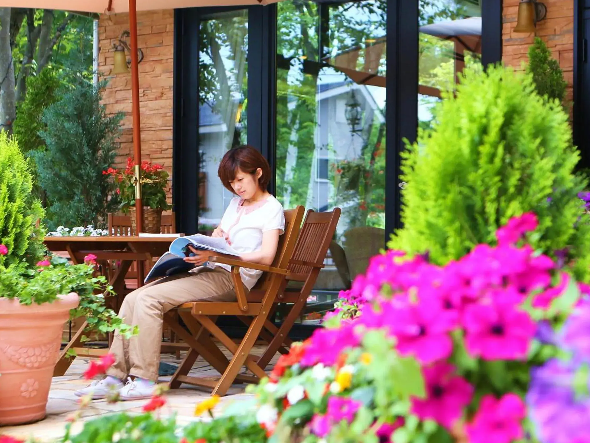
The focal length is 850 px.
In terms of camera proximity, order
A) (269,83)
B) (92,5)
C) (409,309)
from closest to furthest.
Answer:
(409,309)
(92,5)
(269,83)

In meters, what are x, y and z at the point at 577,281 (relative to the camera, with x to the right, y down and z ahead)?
(0.52, 0.11, 1.58)

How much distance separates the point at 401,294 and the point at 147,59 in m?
6.14

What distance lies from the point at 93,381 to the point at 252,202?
1.23 meters

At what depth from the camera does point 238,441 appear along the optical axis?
163 cm

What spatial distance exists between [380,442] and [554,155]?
0.64m

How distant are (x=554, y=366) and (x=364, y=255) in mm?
5311

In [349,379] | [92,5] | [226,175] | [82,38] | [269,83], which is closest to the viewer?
[349,379]

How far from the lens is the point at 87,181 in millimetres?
6998

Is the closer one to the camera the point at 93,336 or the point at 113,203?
the point at 93,336

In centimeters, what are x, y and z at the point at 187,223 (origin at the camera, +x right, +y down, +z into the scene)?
(-88, 2, 698)

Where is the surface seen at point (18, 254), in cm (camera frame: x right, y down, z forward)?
(-115, 14, 357)

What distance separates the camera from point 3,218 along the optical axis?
11.6 feet

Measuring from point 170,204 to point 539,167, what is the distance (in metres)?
5.47

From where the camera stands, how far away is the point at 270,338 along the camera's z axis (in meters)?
6.30

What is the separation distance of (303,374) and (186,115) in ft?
18.3

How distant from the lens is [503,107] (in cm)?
157

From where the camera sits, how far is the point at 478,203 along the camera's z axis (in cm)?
156

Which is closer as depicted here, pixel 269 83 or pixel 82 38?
pixel 269 83

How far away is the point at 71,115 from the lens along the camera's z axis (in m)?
7.06

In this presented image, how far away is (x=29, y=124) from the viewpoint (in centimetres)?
773

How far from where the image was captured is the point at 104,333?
4.32 metres

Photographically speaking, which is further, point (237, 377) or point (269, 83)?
point (269, 83)
